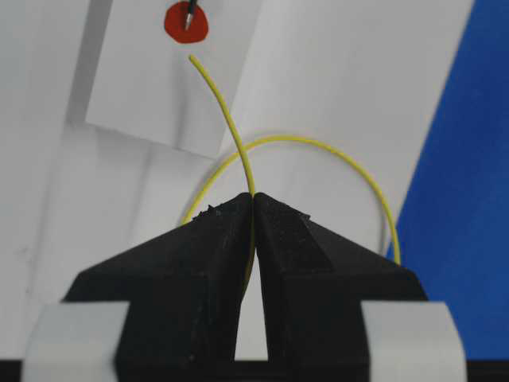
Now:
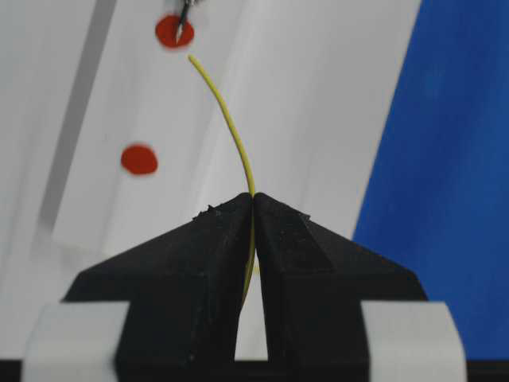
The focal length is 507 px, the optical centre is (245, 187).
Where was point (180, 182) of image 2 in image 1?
[234, 52]
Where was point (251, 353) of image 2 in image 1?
hidden
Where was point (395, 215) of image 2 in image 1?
[476, 103]
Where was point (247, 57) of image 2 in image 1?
out of view
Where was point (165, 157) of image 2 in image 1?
[215, 20]
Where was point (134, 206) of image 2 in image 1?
[180, 80]
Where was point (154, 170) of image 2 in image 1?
[203, 36]
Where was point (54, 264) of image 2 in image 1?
[89, 152]
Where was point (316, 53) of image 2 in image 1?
out of view
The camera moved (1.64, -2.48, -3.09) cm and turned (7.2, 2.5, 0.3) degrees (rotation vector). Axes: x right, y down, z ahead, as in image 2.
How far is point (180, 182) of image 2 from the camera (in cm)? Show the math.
Match in image 1: (234, 52)
Lens distortion: small
Corrected for the turn = (234, 52) rotated by (-7.2, -2.5, -0.3) degrees = (212, 118)
Disparity in y = 118 - 182 = -64 px
Pixels from centre = 118 - 187 = -69 px
Depth = (focal length · move down - pixels from centre · move ahead) / disparity = (507 · (-2.48) - (-69) · (-3.09)) / (-64) = (-1257.36 - 213.21) / (-64) = -1470.57 / (-64) = 23.0 cm
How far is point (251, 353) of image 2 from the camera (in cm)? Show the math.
Match in image 1: hidden, so can't triangulate
Depth ≈ 27.0 cm
